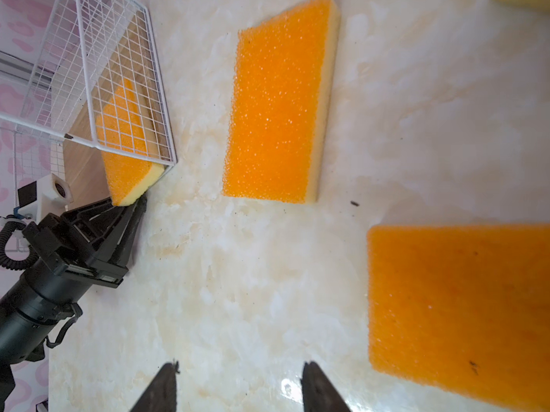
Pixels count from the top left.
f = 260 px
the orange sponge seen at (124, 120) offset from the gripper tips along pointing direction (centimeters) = 23.2
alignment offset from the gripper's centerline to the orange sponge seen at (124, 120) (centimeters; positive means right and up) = [-11.5, 6.0]
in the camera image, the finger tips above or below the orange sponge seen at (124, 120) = below
